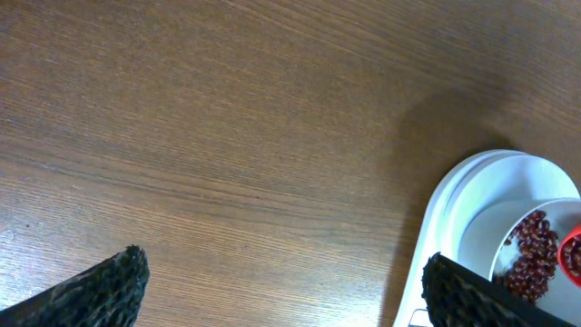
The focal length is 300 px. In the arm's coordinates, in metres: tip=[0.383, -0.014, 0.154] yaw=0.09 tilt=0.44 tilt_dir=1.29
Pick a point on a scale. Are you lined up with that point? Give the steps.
Scale: pixel (503, 175)
Spot straight below the gripper: (258, 194)
Gap right in the image ~ 0.210 m
Gap up in the image ~ 0.019 m
Image right, in the arm's axes = (cos(yaw), sin(yaw)) = (cos(0.09), sin(0.09)) = (0.996, 0.090)
Image up, in the arm's axes = (-sin(yaw), cos(yaw)) = (-0.090, 0.996)
Move = gap right * image right + gap up * image up = 0.210 * (0.996, 0.090) + 0.019 * (-0.090, 0.996) = (0.207, 0.038) m
New position = tip + move = (0.383, -0.014) + (0.207, 0.038) = (0.590, 0.024) m
Length of the move = sqrt(0.207**2 + 0.038**2) = 0.210 m
Lined up (within 0.02 m)? 0.210 >= 0.02, so no
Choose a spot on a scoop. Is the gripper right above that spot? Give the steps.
Scoop: pixel (561, 259)
Spot straight below the gripper: (258, 194)
Gap right in the image ~ 0.256 m
Gap up in the image ~ -0.052 m
Image right, in the arm's axes = (cos(yaw), sin(yaw)) = (cos(0.09), sin(0.09)) = (0.996, 0.090)
Image up, in the arm's axes = (-sin(yaw), cos(yaw)) = (-0.090, 0.996)
Move = gap right * image right + gap up * image up = 0.256 * (0.996, 0.090) + (-0.052) * (-0.090, 0.996) = (0.260, -0.029) m
New position = tip + move = (0.383, -0.014) + (0.260, -0.029) = (0.643, -0.043) m
Length of the move = sqrt(0.260**2 + (-0.029)**2) = 0.262 m
Lined up (within 0.02 m)? 0.262 >= 0.02, so no
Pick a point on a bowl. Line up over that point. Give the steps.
Bowl: pixel (488, 257)
Spot straight below the gripper: (258, 194)
Gap right in the image ~ 0.174 m
Gap up in the image ~ -0.043 m
Image right, in the arm's axes = (cos(yaw), sin(yaw)) = (cos(0.09), sin(0.09)) = (0.996, 0.090)
Image up, in the arm's axes = (-sin(yaw), cos(yaw)) = (-0.090, 0.996)
Move = gap right * image right + gap up * image up = 0.174 * (0.996, 0.090) + (-0.043) * (-0.090, 0.996) = (0.177, -0.027) m
New position = tip + move = (0.383, -0.014) + (0.177, -0.027) = (0.560, -0.041) m
Length of the move = sqrt(0.177**2 + (-0.027)**2) = 0.179 m
Lined up before moving (within 0.02 m)? 0.179 >= 0.02, so no
